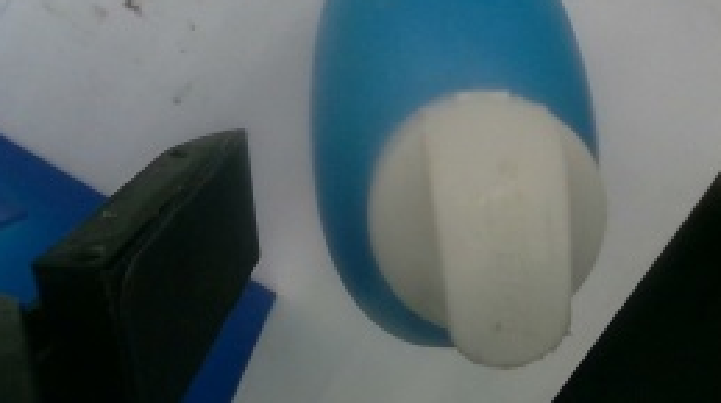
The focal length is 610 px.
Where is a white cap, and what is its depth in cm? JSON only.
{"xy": [491, 226], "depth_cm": 7.1}
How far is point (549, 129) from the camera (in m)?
0.08
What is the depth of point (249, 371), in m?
0.28
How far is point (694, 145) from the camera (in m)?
0.29
